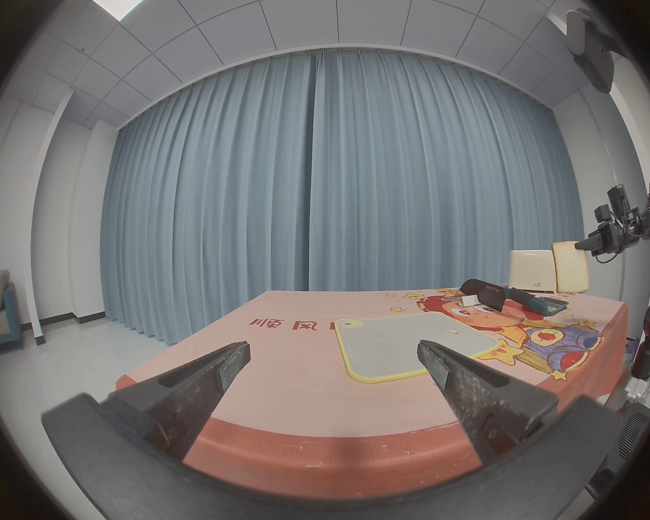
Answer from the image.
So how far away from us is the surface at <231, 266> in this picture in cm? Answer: 125.8
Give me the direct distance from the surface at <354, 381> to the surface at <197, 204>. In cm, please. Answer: 161.0
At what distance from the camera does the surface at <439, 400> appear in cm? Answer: 13.5
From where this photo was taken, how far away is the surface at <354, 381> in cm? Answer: 18.5
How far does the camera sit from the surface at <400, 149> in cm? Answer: 106.8
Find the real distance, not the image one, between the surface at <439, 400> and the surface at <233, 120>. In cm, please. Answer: 189.1
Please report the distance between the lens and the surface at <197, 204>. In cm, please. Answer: 124.3
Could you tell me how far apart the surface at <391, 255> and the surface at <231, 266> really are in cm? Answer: 112.7
